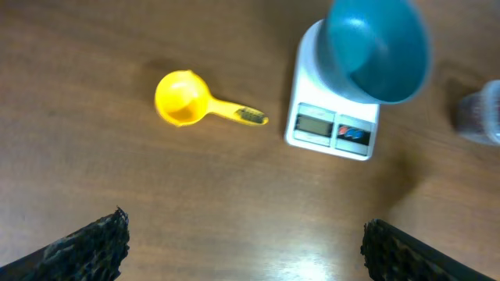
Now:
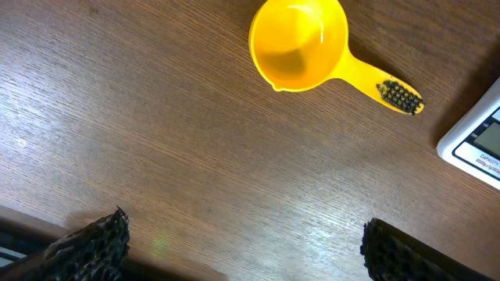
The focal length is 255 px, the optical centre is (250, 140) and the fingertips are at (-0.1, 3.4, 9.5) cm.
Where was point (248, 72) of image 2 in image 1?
[160, 126]
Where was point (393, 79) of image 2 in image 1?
[243, 107]
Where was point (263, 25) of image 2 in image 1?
[162, 98]
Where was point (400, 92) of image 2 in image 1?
[250, 113]
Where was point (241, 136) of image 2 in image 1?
[168, 167]
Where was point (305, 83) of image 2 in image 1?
[194, 119]
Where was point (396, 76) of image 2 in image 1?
[244, 105]
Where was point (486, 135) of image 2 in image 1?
[302, 123]
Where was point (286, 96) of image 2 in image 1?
[187, 133]
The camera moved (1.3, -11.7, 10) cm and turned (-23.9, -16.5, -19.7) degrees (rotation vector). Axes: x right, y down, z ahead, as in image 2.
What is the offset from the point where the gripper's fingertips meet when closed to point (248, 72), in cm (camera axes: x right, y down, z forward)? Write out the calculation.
Match in image 1: (160, 126)
Lens distortion: small
With the camera's turn undone = (160, 126) rotated by (23.9, 16.5, 19.7) degrees = (260, -5)
Disparity in y = -5 - 72 = -77 px
Pixels from centre = -5 - 140 = -145 px
Depth = (focal length * move down - pixels from centre * move ahead) / disparity = (255 * (-11.7) - (-145) * 10) / (-77) = (-2983.5 - (-1450)) / (-77) = -1533.5 / (-77) = 19.9 cm
Right of the camera = (x - centre x) * depth / focal length = (248 - 250) * 19.9 / 255 = -0.2 cm
Down from the camera = (y - centre y) * depth / focal length = (72 - 140) * 19.9 / 255 = -5.3 cm
From the fingertips = (right, down, depth) - fingertips = (-0.2, -5.3, 19.9) - (-0.1, 3.4, 9.5) = (-0.1, -8.7, 10.4) cm
If I closed now, would that point be between the fingertips? no
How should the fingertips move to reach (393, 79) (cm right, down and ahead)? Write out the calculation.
Match in image 1: (243, 107)
Lens distortion: small
With the camera's turn undone = (243, 107) rotated by (23.9, 16.5, 19.7) degrees = (358, -4)
Disparity in y = -4 - 79 = -83 px
Pixels from centre = -4 - 140 = -144 px
Depth = (focal length * move down - pixels from centre * move ahead) / disparity = (255 * (-11.7) - (-144) * 10) / (-83) = (-2983.5 - (-1440)) / (-83) = -1543.5 / (-83) = 18.6 cm
Right of the camera ~ 10.5 cm
Down from the camera ~ -4.6 cm
From the fingertips = (right, down, depth) - fingertips = (10.5, -4.6, 18.6) - (-0.1, 3.4, 9.5) = (10.6, -8.0, 9.1) cm
If I closed now, would that point be between the fingertips? no
